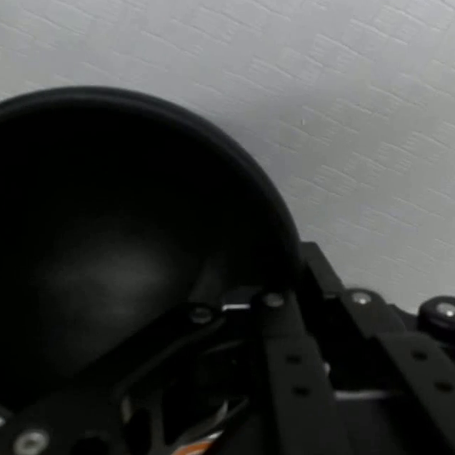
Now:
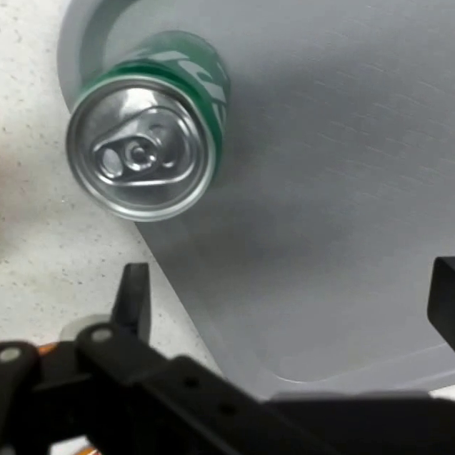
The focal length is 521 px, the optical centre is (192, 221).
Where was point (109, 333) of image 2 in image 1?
on the gripper
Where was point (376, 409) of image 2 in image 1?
on the gripper
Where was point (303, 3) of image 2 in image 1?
out of view
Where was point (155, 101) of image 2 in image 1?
out of view
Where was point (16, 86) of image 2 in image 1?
out of view
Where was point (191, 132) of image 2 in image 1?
out of view
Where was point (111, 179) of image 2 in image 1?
out of view
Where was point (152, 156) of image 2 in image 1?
out of view
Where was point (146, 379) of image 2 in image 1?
on the gripper
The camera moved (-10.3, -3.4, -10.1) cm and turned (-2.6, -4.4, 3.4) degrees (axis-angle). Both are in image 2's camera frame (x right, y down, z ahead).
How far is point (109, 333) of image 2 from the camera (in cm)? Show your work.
Match in image 1: it moves with the camera, so can't triangulate
Depth ≈ 11.3 cm
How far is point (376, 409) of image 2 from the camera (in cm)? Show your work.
Match in image 1: it moves with the camera, so can't triangulate
Depth ≈ 9.1 cm
